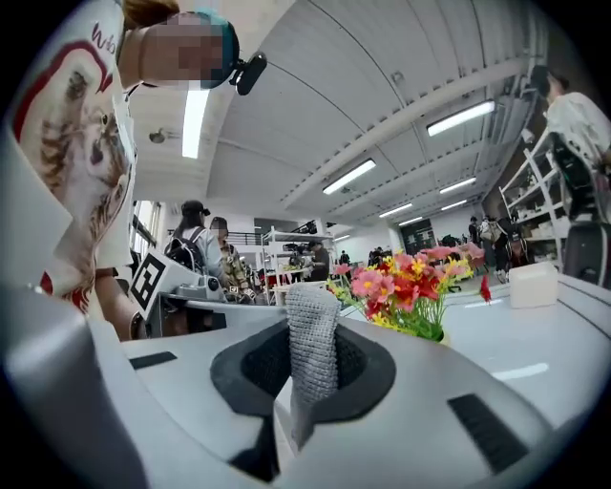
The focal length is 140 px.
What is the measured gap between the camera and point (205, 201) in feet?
9.833

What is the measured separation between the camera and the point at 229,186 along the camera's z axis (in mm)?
2873

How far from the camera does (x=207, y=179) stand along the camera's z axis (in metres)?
2.195

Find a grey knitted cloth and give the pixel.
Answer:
(313, 351)

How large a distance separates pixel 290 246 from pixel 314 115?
2703 millimetres

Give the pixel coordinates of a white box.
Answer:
(534,284)

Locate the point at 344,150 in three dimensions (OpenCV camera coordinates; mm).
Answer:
(670, -1705, 2322)

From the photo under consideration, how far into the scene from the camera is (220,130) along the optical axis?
1374 millimetres

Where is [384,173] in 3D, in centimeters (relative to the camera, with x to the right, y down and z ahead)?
(194.1, -178.3, 318.4)

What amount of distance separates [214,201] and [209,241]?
2908 mm

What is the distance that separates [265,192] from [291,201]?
2.305 feet

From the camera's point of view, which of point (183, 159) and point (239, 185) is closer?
point (183, 159)

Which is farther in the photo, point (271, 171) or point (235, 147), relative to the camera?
point (271, 171)

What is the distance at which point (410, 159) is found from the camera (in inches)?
103.07

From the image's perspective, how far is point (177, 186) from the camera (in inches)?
91.58

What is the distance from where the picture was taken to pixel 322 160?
2.612 metres

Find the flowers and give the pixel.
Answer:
[408, 286]

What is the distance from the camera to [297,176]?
3.001 metres

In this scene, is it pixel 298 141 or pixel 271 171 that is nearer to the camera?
pixel 298 141
